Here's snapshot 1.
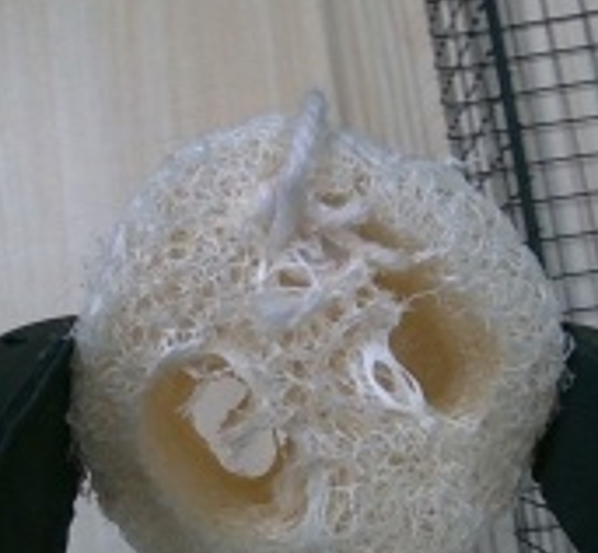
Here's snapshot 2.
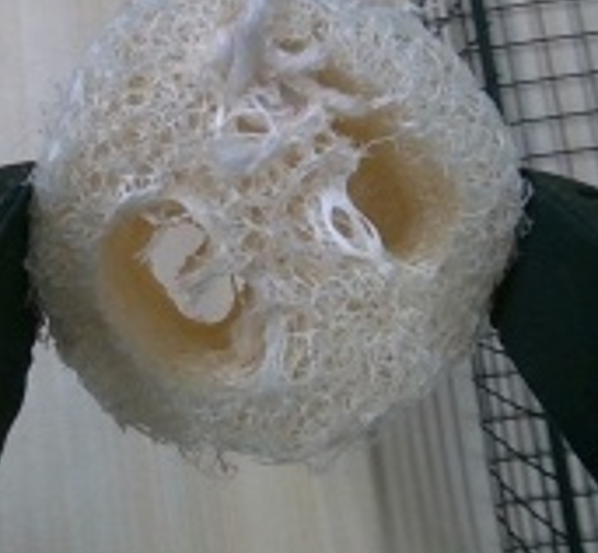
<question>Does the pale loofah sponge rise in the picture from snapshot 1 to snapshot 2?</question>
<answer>yes</answer>
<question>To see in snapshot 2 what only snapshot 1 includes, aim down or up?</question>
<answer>up</answer>
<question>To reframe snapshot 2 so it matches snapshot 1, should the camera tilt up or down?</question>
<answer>up</answer>
